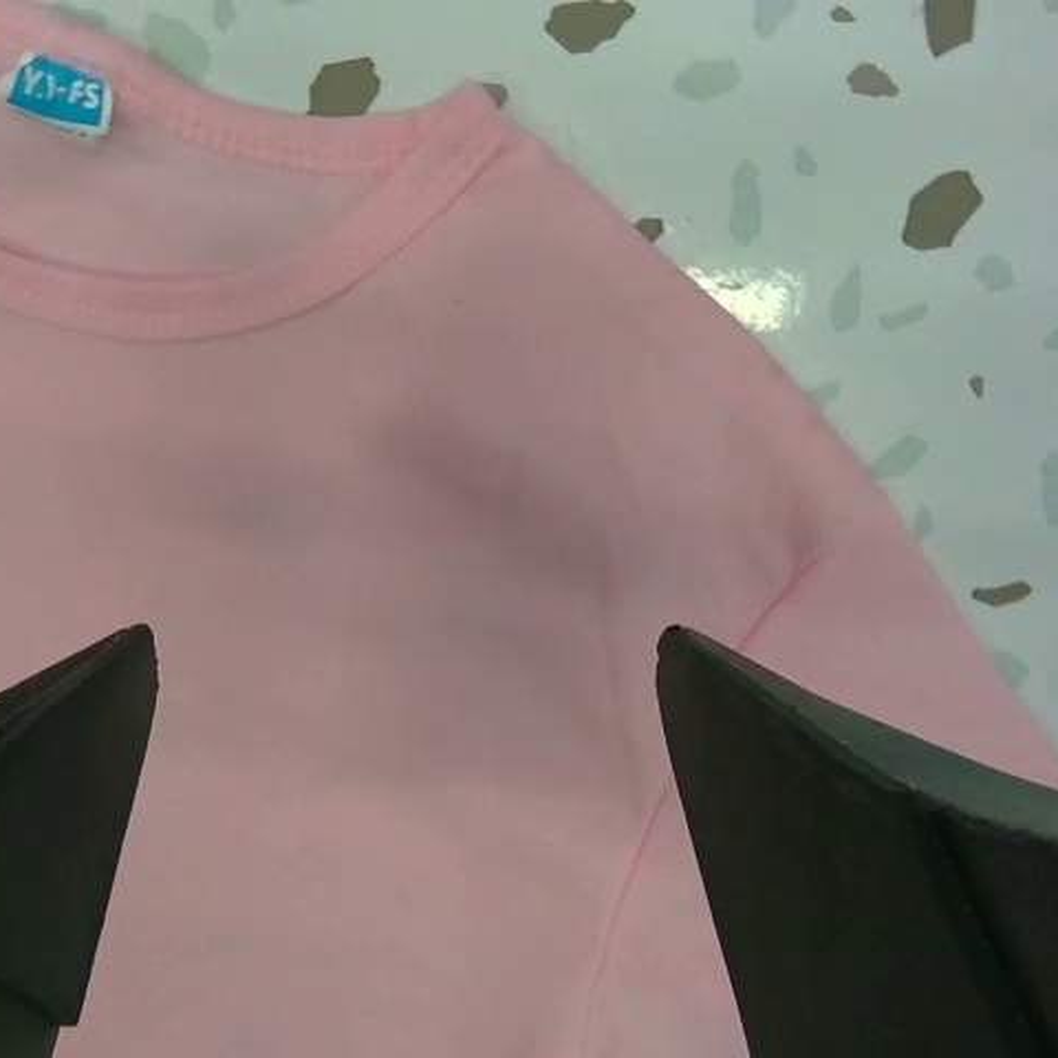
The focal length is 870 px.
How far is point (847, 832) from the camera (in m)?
0.084
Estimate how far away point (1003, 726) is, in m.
0.227
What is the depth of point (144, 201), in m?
0.206
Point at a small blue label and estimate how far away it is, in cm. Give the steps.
Pixel: (56, 93)
Opposite edges: (11, 72), (110, 115)
Apparent size = sqrt((110 - 11)^2 + (115 - 72)^2) = 108 px
Actual size ≈ 2.4 cm
Distance = focal length * actual size / apparent size = 870 * 2.4 / 108 = 19.3 cm
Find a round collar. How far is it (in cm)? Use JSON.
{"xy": [241, 298], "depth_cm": 21.1}
